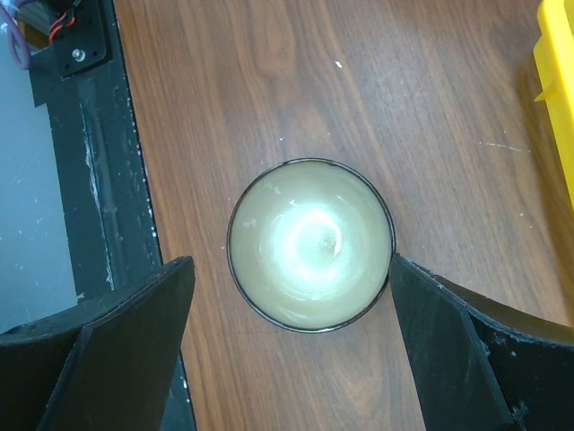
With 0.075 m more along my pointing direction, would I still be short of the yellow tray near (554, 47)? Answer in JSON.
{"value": true}
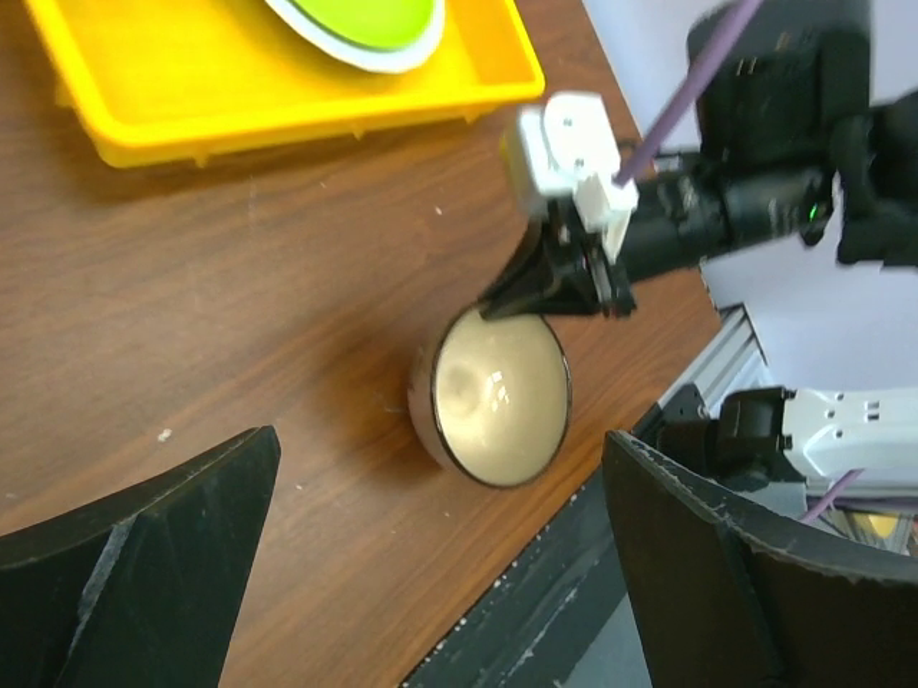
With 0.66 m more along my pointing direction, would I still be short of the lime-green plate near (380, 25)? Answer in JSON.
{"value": false}
